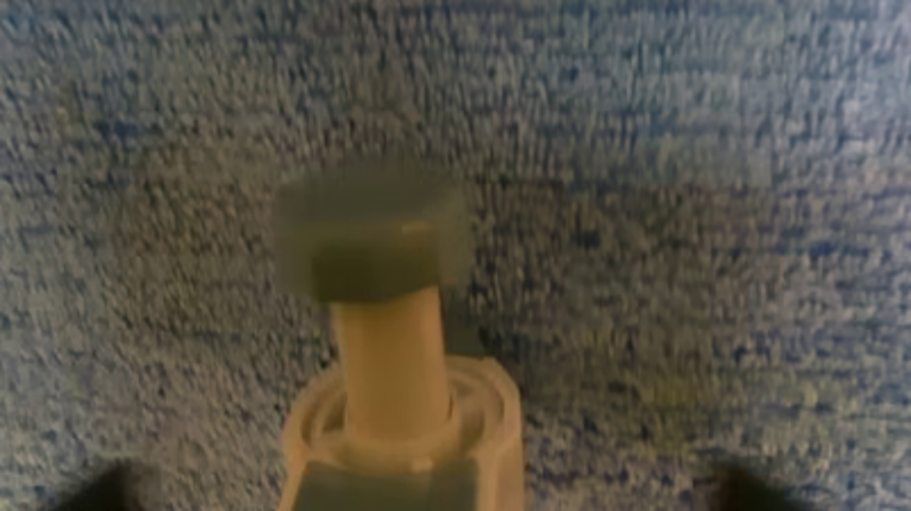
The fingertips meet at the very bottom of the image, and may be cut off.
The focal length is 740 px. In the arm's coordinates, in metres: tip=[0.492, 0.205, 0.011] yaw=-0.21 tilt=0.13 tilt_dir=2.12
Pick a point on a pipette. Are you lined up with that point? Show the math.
Pipette: pixel (385, 344)
Going straight down, the gripper lands at: (423, 430)
Gap right in the picture ≈ -0.002 m
Gap up in the picture ≈ 0.025 m
Picture right, in the arm's axes = (cos(yaw), sin(yaw)) = (cos(-0.21), sin(-0.21)) = (0.978, -0.208)
Picture up, in the arm's axes = (-sin(yaw), cos(yaw)) = (0.208, 0.978)
Move = gap right * picture right + gap up * picture up = -0.002 * (0.978, -0.208) + 0.025 * (0.208, 0.978) = (0.003, 0.025) m
Target = tip + move = (0.492, 0.205) + (0.003, 0.025) = (0.495, 0.230) m
Length of the move = sqrt(0.003^2 + 0.025^2) = 0.025 m
Lined up (within 0.02 m)? 0.025 >= 0.02, so no
